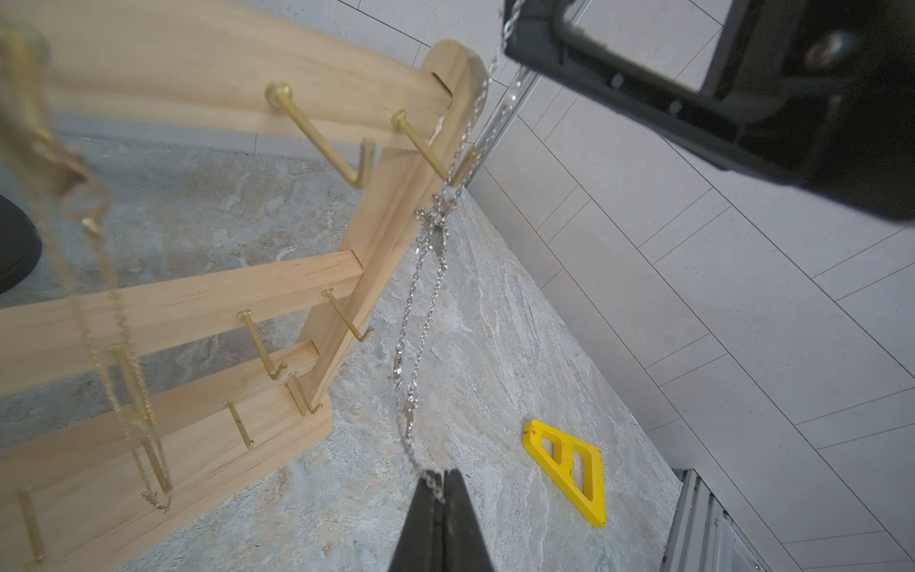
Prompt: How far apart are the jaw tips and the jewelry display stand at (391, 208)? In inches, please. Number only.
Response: 4.2

